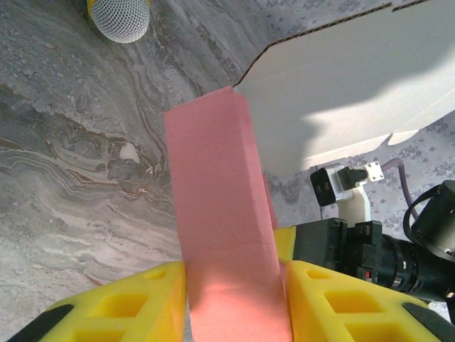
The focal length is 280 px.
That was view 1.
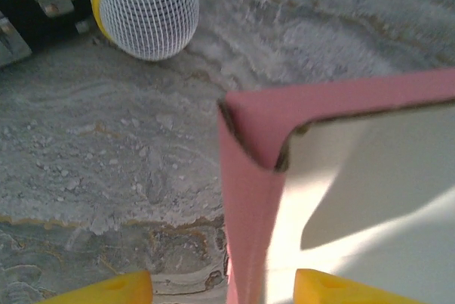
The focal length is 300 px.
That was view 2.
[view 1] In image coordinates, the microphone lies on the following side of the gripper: left.
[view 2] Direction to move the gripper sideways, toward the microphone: left.
